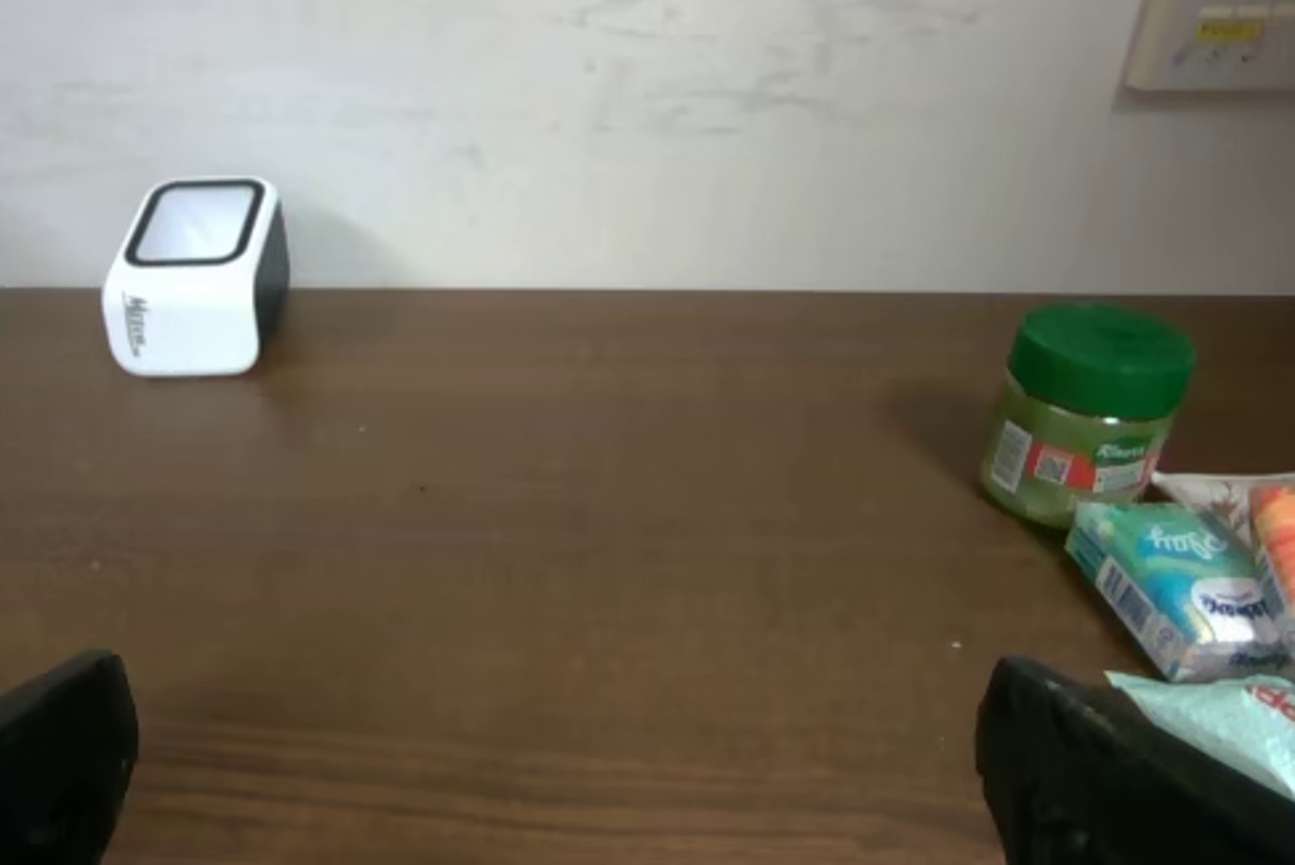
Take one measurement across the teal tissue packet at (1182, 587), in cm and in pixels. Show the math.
Real size ~ 5.1 cm
Opposite edges: (1131, 629), (1239, 543)
Size in pixels = sqrt((1239 - 1131)**2 + (629 - 543)**2) = 138 px
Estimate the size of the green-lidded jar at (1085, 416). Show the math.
Real size ~ 10.0 cm
Opposite edges: (1054, 526), (1116, 309)
Size in pixels = sqrt((1116 - 1054)**2 + (526 - 309)**2) = 226 px
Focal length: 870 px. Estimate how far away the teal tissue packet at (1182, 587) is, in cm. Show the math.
Depth = focal length * real size / size in pixels = 870 * 5.1 / 138 = 32.2 cm
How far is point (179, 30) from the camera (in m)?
0.560
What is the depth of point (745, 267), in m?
0.616
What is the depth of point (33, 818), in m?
0.079
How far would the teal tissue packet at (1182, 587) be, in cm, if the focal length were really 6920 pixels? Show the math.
Depth = focal length * real size / size in pixels = 6920 * 5.1 / 138 = 255.7 cm
